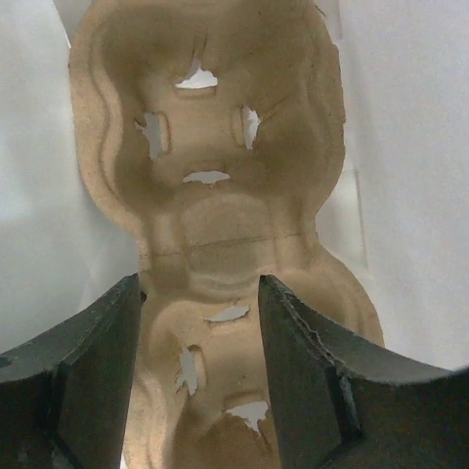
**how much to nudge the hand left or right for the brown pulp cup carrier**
0.4 inches right

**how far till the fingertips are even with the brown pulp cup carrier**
1.1 inches

